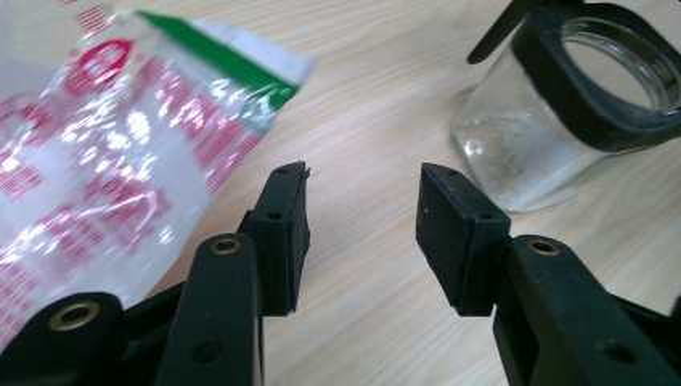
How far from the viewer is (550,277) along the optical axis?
0.062m

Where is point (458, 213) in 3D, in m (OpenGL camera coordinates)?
(0.027, -0.005, -0.079)

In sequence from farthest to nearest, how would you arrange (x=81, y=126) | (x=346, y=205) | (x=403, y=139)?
(x=403, y=139) > (x=346, y=205) > (x=81, y=126)

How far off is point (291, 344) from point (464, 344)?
8.1 centimetres

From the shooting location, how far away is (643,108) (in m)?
0.136

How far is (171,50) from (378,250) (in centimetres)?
12.7

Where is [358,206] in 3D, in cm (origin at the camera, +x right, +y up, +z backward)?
(1.0, -0.7, -18.7)

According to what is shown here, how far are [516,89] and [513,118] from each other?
0.014m

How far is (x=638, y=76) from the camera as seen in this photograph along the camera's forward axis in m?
0.167

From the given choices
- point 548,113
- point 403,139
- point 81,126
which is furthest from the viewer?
point 403,139

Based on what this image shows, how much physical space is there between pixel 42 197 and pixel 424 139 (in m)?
0.186

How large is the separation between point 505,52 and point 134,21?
16.7 cm

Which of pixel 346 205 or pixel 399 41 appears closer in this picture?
pixel 346 205

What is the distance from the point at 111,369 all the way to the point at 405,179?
6.61 inches

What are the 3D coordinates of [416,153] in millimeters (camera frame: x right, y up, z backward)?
(46, 24, -211)

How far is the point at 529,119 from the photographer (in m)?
0.163

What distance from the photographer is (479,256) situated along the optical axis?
0.077 meters

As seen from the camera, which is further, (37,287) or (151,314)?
(37,287)

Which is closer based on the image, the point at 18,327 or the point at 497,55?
the point at 18,327

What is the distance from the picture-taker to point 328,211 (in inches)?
7.16

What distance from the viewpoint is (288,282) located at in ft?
0.257

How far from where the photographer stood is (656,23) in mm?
346

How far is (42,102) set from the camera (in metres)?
0.125
